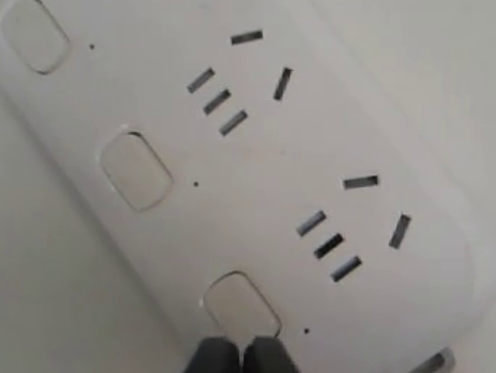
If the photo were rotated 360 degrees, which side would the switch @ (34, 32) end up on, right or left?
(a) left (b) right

(a) left

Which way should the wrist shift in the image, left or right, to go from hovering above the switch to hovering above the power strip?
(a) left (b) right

(b) right

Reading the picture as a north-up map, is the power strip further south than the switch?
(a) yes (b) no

(a) yes

